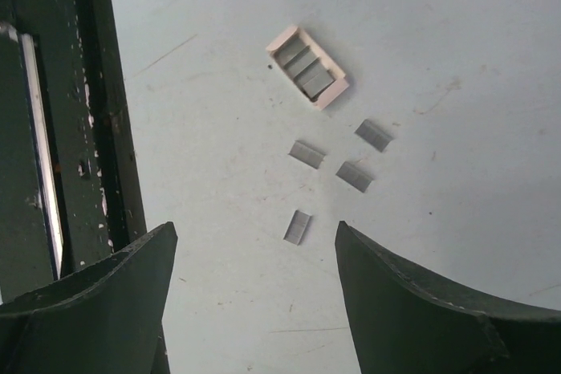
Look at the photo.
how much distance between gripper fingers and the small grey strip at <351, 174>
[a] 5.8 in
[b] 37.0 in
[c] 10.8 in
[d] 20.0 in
a
